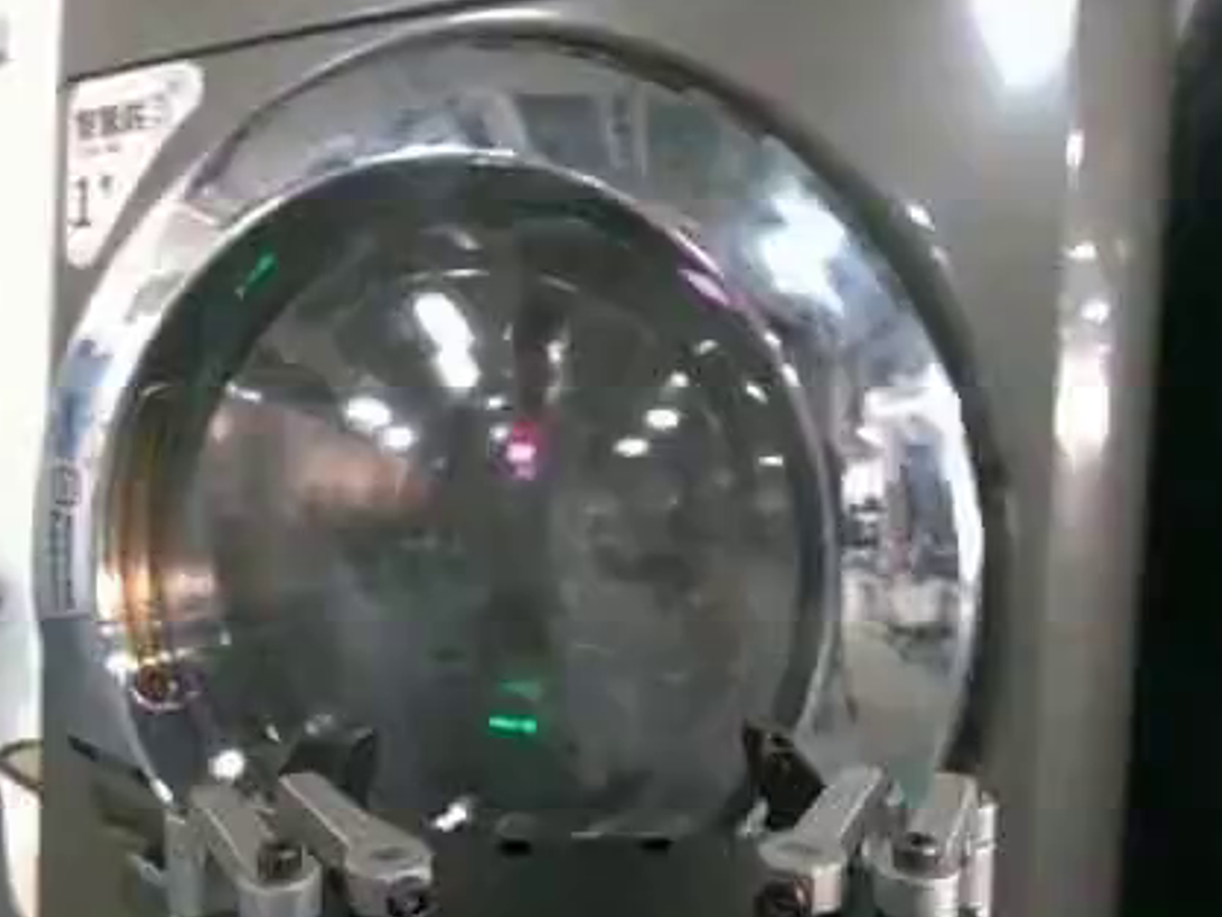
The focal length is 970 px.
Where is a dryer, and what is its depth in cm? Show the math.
Location: (593, 449)
Endpoints: (42, 502), (1138, 502)
Span in pixels = 1138 - 42 = 1096 px
Real span: about 60.7 cm
Depth = focal length * real span / span in pixels = 970 * 60.7 / 1096 = 53.7 cm
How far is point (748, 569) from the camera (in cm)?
53.2
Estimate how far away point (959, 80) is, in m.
0.466
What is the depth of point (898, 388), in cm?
45.8
